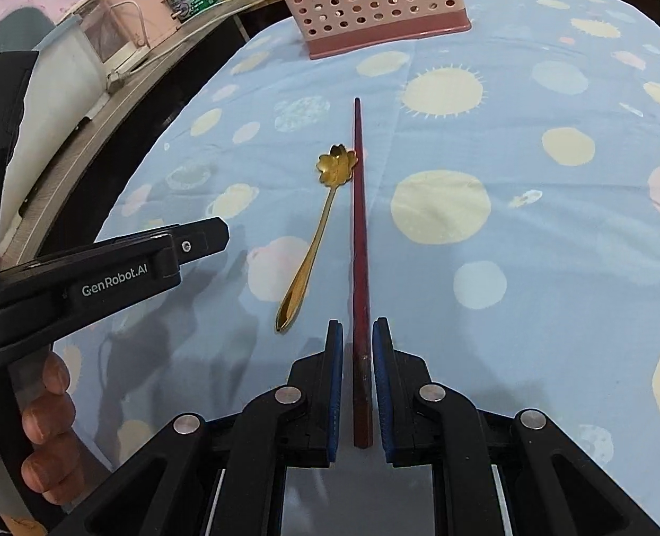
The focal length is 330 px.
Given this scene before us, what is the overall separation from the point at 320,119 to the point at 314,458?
0.772ft

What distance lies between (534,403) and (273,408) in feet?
0.323

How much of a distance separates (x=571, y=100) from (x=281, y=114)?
0.237 metres

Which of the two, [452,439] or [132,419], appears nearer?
[452,439]

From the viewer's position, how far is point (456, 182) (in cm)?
16.5

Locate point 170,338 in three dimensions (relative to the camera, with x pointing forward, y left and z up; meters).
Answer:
(0.190, 0.102, -0.046)

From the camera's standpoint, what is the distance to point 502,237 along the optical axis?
0.141m

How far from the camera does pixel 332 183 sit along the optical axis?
197 millimetres

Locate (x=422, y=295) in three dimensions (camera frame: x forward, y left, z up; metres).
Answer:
(0.144, -0.042, -0.013)

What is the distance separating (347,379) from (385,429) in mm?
65

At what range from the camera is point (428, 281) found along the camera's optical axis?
0.478 feet

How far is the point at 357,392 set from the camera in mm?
132

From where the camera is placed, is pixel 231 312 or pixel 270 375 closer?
pixel 270 375

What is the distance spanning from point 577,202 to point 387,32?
0.852ft

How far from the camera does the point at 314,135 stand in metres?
0.232

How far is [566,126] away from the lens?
15.1cm

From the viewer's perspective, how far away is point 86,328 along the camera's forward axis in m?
0.237

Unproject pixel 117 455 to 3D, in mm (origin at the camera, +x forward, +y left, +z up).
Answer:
(162, 147, -129)

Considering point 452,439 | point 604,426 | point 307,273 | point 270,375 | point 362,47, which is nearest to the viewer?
point 452,439

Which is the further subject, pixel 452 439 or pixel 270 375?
pixel 270 375

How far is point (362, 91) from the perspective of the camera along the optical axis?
24.0 cm

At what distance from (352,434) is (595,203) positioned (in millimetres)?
162

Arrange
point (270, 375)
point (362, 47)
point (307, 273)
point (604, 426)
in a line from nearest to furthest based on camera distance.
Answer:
point (604, 426)
point (270, 375)
point (307, 273)
point (362, 47)
